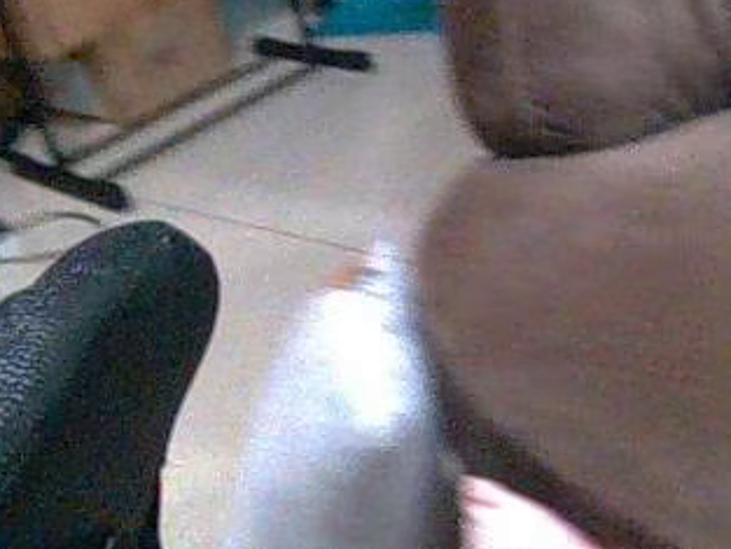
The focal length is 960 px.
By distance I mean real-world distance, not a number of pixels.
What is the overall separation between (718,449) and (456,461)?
213 millimetres

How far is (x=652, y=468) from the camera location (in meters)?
0.530

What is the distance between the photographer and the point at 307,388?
0.694 meters

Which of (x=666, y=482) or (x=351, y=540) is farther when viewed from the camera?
(x=351, y=540)

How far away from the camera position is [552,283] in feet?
2.112

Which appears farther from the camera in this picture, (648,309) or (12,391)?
(648,309)

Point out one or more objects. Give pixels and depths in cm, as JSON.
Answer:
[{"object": "pale pillow", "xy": [335, 512], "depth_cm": 66.8}]

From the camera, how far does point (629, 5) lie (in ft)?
2.580

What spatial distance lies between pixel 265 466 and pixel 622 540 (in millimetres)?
283

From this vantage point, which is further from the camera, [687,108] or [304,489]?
[687,108]

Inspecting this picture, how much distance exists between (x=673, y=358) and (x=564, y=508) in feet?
0.371

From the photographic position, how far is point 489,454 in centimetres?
63.7

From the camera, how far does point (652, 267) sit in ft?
2.022

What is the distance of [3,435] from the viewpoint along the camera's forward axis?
6.6cm

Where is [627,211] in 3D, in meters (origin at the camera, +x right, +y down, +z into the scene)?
(0.192, -0.046, 0.685)

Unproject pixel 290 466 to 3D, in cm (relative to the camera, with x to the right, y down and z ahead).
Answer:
(-5.2, 13.5, 68.8)

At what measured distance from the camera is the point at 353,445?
0.635m

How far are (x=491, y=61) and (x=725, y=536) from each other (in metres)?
0.439
